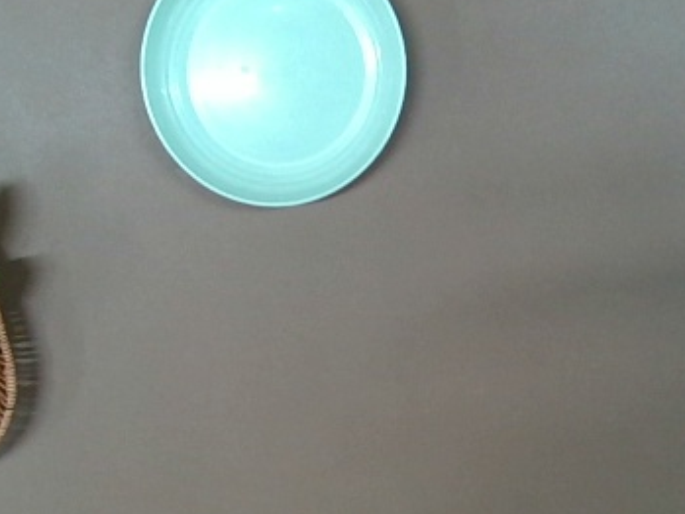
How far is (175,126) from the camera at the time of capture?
1.928ft

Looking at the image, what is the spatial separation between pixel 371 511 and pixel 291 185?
293 millimetres

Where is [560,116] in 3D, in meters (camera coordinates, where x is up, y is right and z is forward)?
(0.109, 0.170, 0.597)

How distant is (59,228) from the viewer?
24.41 inches

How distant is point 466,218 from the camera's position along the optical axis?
612 millimetres

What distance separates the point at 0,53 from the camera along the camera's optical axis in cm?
59.6

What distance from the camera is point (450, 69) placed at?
59.3 centimetres

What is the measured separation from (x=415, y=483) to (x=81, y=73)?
0.436 meters

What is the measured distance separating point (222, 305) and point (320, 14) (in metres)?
0.242

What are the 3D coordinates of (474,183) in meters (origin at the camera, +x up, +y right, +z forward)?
(0.058, 0.104, 0.608)

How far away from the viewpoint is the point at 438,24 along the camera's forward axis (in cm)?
58.8

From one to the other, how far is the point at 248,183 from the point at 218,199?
0.111 feet

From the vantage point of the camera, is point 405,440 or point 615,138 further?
point 405,440

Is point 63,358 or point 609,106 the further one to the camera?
point 63,358

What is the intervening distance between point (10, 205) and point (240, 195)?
192 millimetres

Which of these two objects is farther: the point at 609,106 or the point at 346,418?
the point at 346,418

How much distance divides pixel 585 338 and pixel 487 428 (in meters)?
0.112

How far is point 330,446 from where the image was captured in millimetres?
649

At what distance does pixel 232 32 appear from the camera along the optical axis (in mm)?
586

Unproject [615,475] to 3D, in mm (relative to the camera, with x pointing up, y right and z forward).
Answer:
(-190, 237, 649)

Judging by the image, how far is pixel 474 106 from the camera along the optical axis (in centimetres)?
59.8
